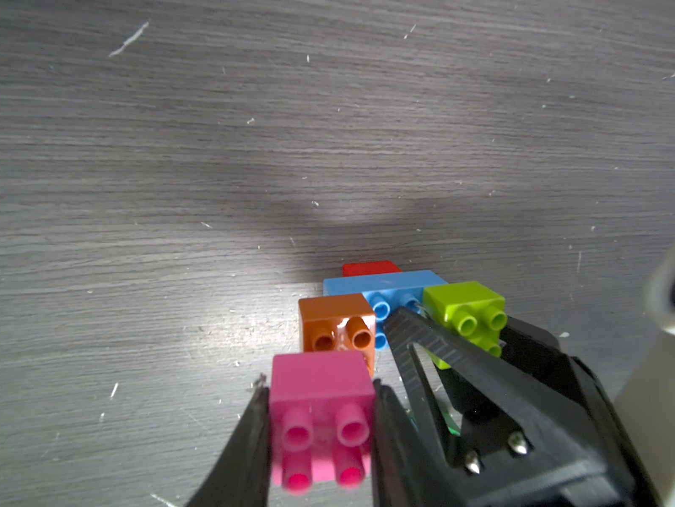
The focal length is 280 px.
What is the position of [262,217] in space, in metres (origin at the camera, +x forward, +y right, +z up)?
(0.156, -0.042, 0.019)

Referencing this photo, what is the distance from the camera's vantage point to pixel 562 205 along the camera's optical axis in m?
0.209

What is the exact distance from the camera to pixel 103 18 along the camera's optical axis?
0.383 feet

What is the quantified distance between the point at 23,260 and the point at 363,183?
0.179 m

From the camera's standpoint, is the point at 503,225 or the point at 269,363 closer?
the point at 269,363

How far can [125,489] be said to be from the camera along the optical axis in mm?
172

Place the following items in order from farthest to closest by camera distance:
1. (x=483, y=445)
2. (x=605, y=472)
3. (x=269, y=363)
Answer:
(x=269, y=363)
(x=483, y=445)
(x=605, y=472)

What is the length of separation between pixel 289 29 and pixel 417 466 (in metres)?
0.171

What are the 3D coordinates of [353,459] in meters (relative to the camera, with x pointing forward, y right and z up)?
(0.079, 0.004, -0.052)

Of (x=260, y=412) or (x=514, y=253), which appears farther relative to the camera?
(x=514, y=253)

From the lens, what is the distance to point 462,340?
0.124 metres

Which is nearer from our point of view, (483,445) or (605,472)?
(605,472)

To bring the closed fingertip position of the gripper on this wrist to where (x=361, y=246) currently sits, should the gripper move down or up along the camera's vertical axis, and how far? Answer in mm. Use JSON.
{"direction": "up", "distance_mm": 52}

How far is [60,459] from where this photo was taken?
0.158m

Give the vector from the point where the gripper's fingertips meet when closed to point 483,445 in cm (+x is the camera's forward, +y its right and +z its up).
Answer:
(2.3, 6.4, -2.4)

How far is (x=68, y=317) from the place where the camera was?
14.2cm

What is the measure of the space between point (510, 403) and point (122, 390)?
0.638ft

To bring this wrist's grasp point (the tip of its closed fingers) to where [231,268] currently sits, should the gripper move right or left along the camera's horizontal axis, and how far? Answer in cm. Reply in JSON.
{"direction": "left", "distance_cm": 5.4}

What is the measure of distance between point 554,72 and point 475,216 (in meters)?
0.095

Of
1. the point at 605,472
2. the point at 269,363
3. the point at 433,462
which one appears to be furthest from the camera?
the point at 269,363

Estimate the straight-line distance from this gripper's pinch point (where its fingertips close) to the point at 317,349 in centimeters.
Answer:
2.1

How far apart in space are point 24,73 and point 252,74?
99 mm

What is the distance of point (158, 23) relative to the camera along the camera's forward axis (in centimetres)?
12.3

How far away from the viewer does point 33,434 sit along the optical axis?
0.493 feet

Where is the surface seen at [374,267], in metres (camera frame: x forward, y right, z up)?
(0.177, 0.022, -0.007)

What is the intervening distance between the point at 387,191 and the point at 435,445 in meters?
0.121

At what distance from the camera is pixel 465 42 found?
0.164m
